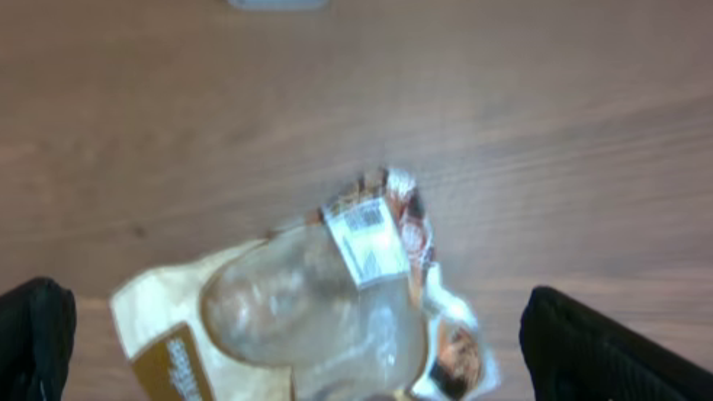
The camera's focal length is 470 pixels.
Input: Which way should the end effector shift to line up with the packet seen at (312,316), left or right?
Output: right
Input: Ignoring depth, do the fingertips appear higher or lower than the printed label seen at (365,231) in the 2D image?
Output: lower
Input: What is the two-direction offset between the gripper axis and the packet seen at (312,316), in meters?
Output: 0.012 right, 0.147 down
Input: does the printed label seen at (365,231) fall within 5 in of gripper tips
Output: no
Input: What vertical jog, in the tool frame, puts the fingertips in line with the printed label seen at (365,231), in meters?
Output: 0.111 down
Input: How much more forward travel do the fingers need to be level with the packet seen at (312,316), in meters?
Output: 0.137
